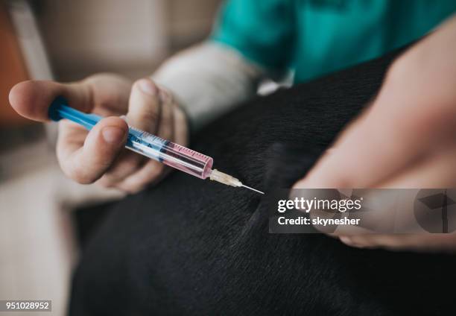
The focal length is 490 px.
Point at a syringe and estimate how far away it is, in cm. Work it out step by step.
Location: (153, 147)
Opposite edges: (51, 105), (263, 193)
Size in pixels = √((263 − 51)² + (193 − 105)²) = 230 px
Physical size ≈ 13.0 cm
Distance from the camera = focal length × physical size / size in pixels = 490 × 13.0 / 230 = 27.7 cm
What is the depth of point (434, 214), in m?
0.22
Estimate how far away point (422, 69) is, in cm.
20.2
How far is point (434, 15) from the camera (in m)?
0.36
